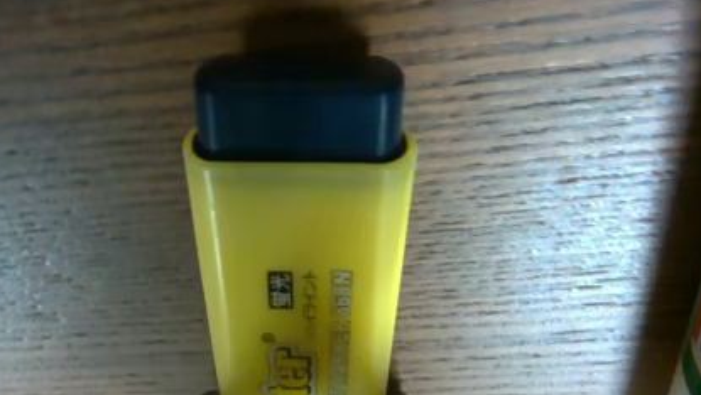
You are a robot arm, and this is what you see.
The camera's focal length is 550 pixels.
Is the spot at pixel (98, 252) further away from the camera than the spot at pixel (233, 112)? yes
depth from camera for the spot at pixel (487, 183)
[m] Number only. 0.076
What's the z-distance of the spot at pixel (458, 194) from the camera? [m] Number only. 0.077
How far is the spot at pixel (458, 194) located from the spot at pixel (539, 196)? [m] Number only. 0.011
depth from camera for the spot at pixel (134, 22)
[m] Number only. 0.064
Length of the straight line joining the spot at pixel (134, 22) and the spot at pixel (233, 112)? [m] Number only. 0.020
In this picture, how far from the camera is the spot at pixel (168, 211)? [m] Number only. 0.077
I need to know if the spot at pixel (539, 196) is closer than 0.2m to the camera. yes
